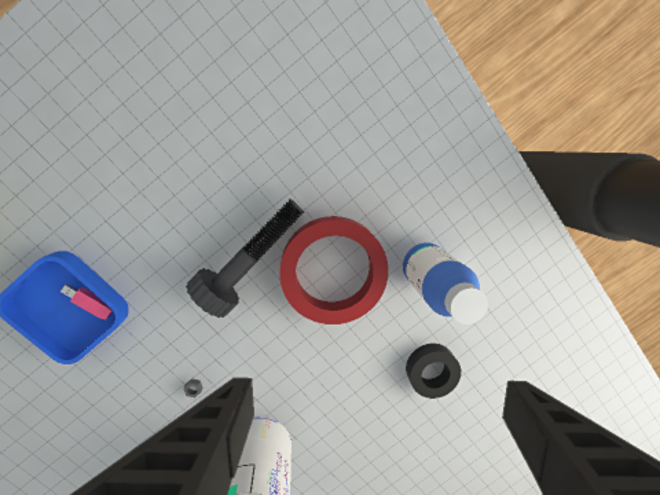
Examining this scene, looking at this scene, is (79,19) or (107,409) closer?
(79,19)

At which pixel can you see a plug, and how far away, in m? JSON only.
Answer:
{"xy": [87, 301], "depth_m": 0.389}

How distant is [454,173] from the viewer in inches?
15.69

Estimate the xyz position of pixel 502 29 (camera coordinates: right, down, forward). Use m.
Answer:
(0.461, -0.580, 1.056)

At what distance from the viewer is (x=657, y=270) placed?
126.4cm

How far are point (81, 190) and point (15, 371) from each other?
20.2 centimetres

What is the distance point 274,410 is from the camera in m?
0.448

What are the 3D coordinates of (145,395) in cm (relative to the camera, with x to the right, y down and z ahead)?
(-19.5, 15.7, 43.2)

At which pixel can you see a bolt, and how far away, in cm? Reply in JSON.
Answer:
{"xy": [219, 286], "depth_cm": 37.4}

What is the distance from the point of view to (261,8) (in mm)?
351

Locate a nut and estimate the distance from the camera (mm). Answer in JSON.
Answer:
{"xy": [191, 392], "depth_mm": 430}

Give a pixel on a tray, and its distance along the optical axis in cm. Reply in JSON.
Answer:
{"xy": [55, 310], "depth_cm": 39.9}

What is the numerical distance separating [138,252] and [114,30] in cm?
19.5

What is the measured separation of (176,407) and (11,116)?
12.53 inches

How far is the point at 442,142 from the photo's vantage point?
39.0 cm

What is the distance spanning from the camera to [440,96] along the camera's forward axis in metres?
0.380

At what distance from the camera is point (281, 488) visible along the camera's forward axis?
368mm

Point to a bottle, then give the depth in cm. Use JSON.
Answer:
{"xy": [444, 283], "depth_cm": 32.6}

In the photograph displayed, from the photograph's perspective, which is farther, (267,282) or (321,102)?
(267,282)

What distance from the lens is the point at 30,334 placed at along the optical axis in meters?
0.388

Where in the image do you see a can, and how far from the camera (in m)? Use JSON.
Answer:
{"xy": [264, 461], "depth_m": 0.383}

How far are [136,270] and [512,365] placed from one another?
0.419 meters
